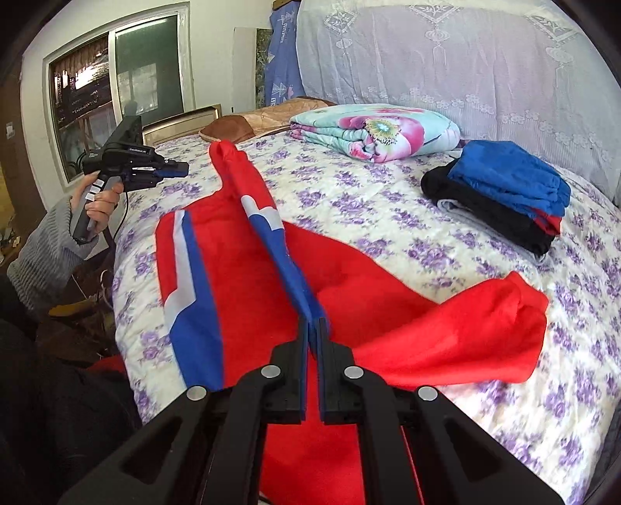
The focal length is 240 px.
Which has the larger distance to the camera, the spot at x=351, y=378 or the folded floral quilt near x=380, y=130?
folded floral quilt near x=380, y=130
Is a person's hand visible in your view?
Yes, on the left.
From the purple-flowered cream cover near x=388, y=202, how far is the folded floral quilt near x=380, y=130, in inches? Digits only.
8.7
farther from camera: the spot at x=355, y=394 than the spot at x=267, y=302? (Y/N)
N
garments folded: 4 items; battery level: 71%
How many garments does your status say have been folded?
4 items
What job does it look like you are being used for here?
It looks like folding clothes on a bed.
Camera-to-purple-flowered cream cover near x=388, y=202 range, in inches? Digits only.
15.7
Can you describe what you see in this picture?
A black gripper is over a red garment with blue and white sections spread on a bed, with folded fabrics behind it and a person's hand holding a black device on the left.
